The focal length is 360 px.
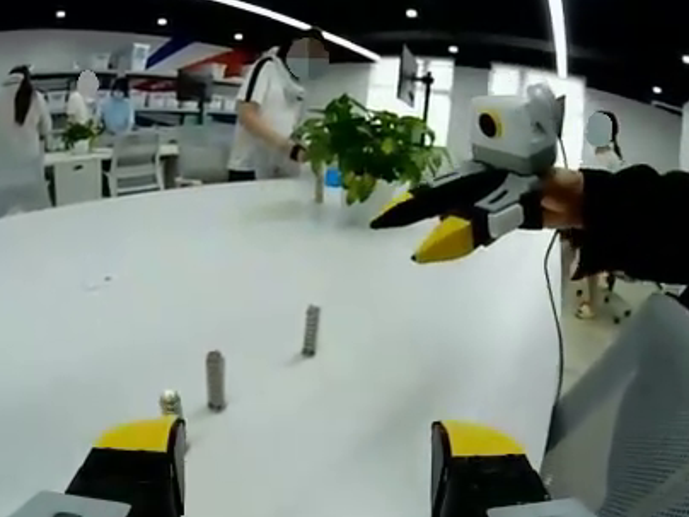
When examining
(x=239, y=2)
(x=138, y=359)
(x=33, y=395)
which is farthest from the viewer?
(x=239, y=2)

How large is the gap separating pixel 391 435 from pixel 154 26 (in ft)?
20.869

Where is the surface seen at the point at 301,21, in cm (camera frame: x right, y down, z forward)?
(-58.1, -354.2, 452.6)

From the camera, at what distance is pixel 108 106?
331.6cm

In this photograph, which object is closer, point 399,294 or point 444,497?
point 444,497

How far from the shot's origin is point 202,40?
4995 millimetres

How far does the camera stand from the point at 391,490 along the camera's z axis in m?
0.225

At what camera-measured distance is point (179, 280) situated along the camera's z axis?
0.504 m

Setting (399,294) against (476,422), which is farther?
(399,294)

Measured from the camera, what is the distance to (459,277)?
26.42 inches

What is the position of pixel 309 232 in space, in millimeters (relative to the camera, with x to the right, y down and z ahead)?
(-80, -58, 819)

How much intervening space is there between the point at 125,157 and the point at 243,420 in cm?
301.2

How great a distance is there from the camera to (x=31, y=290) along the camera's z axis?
38.0 cm

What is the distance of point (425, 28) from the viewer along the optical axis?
4.620 meters

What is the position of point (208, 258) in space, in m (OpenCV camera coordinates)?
(-0.237, 0.000, 0.602)

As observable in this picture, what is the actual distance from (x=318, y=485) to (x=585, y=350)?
258.5 cm

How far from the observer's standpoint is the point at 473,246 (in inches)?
10.64

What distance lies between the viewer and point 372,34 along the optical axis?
5.030 metres

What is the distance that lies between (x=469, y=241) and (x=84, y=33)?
603.4 cm

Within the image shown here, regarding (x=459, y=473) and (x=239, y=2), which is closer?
(x=459, y=473)

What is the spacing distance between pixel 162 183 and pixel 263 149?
1.822 m

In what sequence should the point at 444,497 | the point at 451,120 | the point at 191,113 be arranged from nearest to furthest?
the point at 444,497 → the point at 191,113 → the point at 451,120

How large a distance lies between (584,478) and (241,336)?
0.385 meters
